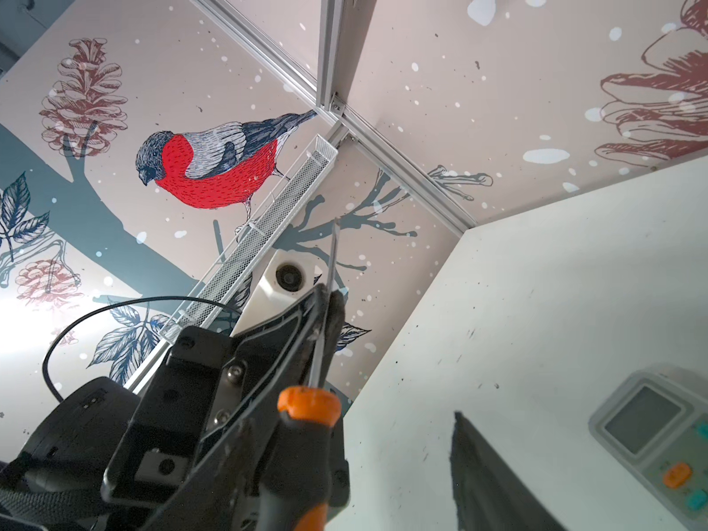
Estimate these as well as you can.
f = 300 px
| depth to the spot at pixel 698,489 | 141 millimeters |
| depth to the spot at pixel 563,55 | 321 millimeters |
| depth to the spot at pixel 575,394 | 234 millimeters |
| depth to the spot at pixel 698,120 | 285 millimeters |
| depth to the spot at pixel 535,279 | 357 millimeters |
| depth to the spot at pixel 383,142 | 671 millimeters |
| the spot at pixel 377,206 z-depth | 697 millimeters |
